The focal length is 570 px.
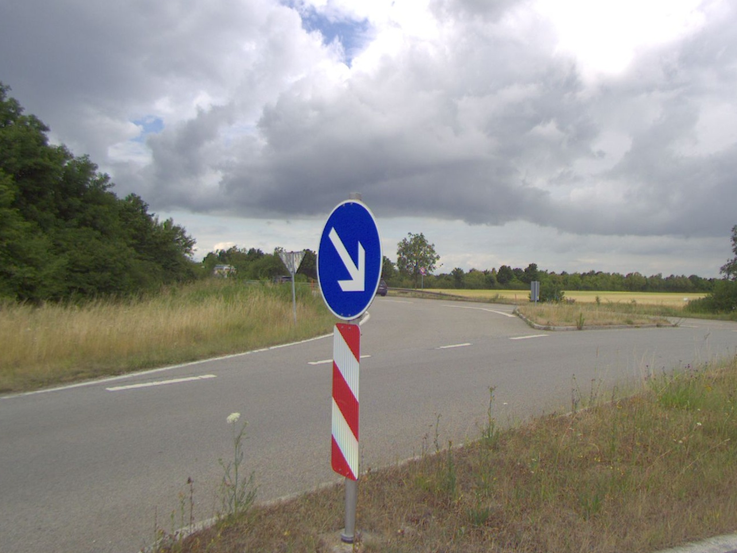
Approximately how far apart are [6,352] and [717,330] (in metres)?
16.9

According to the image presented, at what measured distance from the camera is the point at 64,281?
23.7m

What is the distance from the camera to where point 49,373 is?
912cm

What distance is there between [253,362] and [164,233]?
29162 millimetres

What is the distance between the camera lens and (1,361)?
10.2 meters

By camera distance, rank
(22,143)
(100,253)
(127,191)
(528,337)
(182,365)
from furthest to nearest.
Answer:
(127,191)
(100,253)
(22,143)
(528,337)
(182,365)

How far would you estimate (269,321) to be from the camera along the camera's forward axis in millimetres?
15203

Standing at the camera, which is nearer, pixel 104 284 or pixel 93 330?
pixel 93 330

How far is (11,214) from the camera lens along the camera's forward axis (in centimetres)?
2196

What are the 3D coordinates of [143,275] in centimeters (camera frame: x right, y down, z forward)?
(-1094, -7, 2833)

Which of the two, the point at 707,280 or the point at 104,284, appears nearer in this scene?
the point at 104,284

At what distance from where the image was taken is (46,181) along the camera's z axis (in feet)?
85.9

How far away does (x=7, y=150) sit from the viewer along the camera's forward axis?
23.0 m

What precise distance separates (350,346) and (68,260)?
17584mm

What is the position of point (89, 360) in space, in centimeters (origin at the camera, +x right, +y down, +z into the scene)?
(-501, 145, 1054)

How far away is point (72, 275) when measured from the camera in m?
24.1

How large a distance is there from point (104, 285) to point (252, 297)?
10.3m

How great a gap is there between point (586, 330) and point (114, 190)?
3008 cm

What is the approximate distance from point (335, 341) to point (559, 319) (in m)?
7.49

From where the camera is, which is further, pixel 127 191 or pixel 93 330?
pixel 127 191

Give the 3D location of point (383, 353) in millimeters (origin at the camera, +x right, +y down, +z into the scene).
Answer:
(293, 1390, 10672)

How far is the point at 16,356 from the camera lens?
34.0 ft

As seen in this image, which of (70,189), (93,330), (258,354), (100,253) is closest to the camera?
(258,354)
